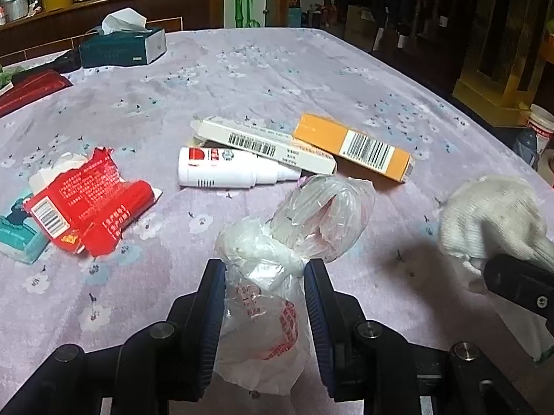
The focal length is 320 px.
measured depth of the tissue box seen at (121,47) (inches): 18.3
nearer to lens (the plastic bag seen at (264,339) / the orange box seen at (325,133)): plastic bag
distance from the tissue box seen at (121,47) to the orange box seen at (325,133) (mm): 400
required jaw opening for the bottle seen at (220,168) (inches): 1.1
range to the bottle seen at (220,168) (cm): 23.1
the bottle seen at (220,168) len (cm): 9.2
